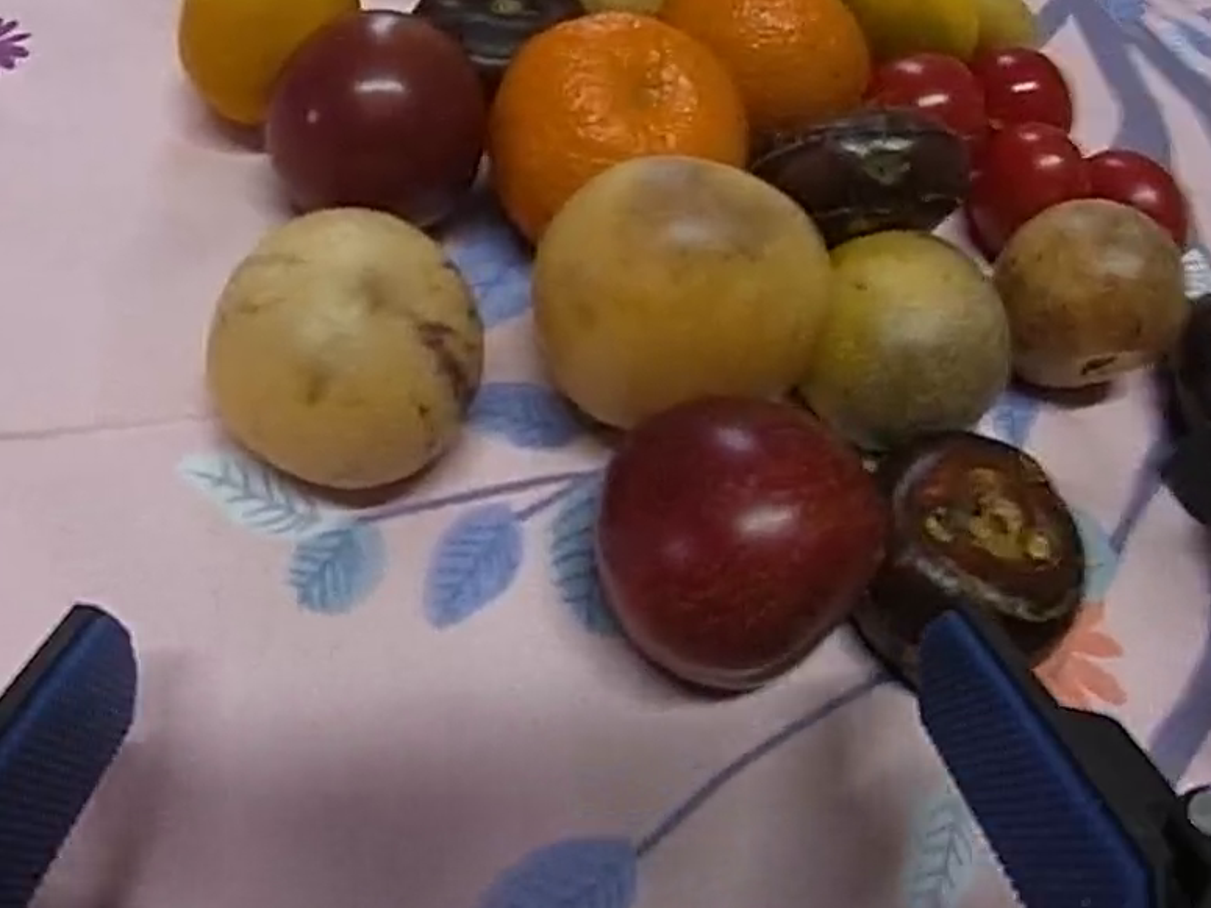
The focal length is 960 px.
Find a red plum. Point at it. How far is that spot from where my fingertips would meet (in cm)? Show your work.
Where the fingertips would meet: at (519, 586), depth ≈ 13.1 cm
Red plum: at (735, 541), depth ≈ 11.0 cm
Ahead = object depth − fingertip depth = 11.0 − 13.1 = -2.1 cm
Right of the fingertips ≈ 2.6 cm
Down from the fingertips ≈ -1.0 cm
Distance = √(ahead² + right² + down²) = √((-2.1)² + 2.6² + (-1.0)²) = 3.5 cm
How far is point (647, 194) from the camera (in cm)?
13.2
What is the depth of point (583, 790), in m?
0.121
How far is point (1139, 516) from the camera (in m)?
0.157
